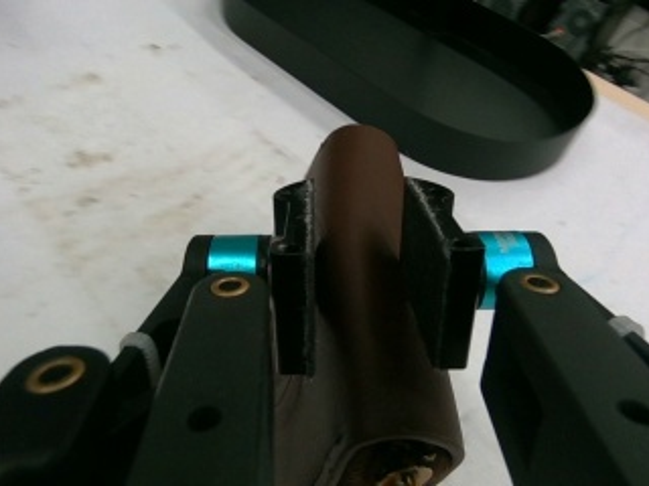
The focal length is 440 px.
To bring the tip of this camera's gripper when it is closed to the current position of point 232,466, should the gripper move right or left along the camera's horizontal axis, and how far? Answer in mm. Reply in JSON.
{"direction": "left", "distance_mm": 19}

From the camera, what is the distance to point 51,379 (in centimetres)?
6.0

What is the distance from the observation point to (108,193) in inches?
8.40

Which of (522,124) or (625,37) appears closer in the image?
(522,124)

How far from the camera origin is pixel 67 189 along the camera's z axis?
0.21 meters

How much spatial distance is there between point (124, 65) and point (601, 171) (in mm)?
309

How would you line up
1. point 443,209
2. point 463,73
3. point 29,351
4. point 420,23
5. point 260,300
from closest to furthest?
point 260,300 → point 443,209 → point 29,351 → point 463,73 → point 420,23

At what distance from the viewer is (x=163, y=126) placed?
24.9 centimetres

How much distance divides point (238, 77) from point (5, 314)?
0.637ft

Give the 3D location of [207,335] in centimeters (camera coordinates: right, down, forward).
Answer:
(-1.8, 1.4, 6.6)

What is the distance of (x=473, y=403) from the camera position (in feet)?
0.55

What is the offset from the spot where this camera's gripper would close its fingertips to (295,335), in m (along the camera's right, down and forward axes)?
(-0.014, 0.010, -0.024)

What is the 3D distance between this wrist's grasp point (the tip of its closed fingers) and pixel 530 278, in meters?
0.04

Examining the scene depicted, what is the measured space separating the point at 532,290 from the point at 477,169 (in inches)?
7.25

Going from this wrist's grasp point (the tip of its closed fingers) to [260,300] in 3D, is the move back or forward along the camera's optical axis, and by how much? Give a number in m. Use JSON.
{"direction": "back", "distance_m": 0.039}

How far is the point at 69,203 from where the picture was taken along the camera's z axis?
0.21 metres

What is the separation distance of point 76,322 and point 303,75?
0.20 m

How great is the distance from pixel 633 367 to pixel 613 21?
5.615 feet

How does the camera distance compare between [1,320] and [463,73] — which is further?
[463,73]

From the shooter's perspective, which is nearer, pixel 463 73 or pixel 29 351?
pixel 29 351

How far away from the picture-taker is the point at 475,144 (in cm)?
23.4

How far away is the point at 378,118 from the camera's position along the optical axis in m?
0.26

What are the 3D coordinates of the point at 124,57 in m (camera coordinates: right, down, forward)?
(-0.132, -0.123, 0.289)

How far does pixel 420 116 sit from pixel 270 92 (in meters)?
0.10

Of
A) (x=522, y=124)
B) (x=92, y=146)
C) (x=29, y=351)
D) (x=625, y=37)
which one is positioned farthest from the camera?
(x=625, y=37)

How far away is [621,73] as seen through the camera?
163.6cm

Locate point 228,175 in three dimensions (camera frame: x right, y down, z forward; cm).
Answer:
(-5.0, -3.6, 23.0)
